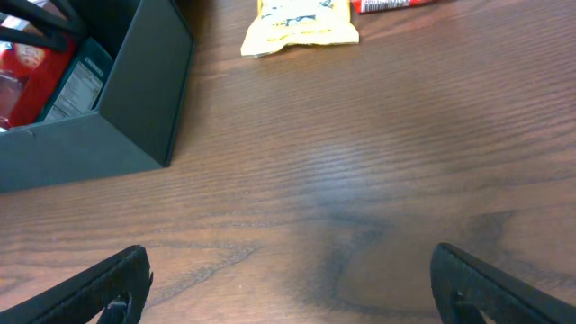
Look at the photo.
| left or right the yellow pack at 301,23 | right |
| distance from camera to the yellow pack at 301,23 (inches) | 11 |
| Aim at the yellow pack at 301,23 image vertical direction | up |
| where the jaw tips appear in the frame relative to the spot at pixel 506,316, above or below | above |
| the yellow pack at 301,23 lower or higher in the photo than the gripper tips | higher |
